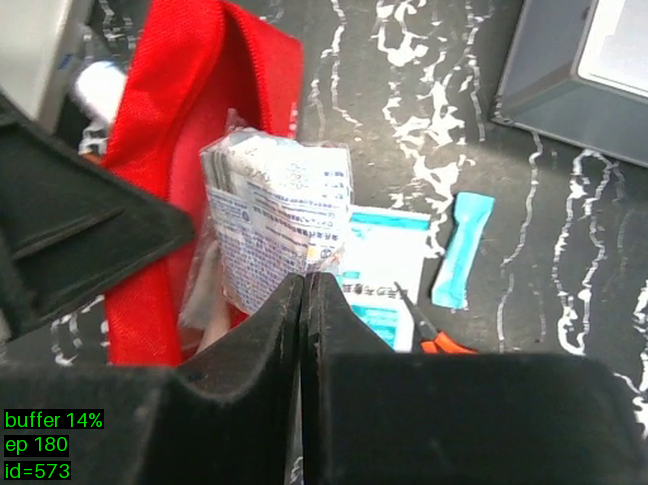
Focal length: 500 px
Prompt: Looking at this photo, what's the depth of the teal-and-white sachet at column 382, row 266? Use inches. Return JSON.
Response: {"result_in": 12.8}

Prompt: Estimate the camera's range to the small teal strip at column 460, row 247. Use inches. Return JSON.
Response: {"result_in": 12.6}

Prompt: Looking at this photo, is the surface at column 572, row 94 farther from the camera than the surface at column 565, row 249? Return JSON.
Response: {"result": false}

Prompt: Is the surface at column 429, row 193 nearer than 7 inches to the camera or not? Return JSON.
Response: {"result": false}

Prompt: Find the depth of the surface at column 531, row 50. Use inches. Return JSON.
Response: {"result_in": 10.7}

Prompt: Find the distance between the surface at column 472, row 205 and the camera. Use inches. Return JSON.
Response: {"result_in": 12.5}

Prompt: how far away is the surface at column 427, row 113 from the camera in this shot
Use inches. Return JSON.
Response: {"result_in": 12.5}

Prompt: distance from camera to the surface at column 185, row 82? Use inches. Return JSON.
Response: {"result_in": 7.5}

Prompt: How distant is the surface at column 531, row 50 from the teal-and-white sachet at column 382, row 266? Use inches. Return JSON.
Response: {"result_in": 6.1}

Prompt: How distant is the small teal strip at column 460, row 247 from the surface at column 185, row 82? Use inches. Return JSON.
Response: {"result_in": 8.0}

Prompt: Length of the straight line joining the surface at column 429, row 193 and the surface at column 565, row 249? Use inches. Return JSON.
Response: {"result_in": 3.8}

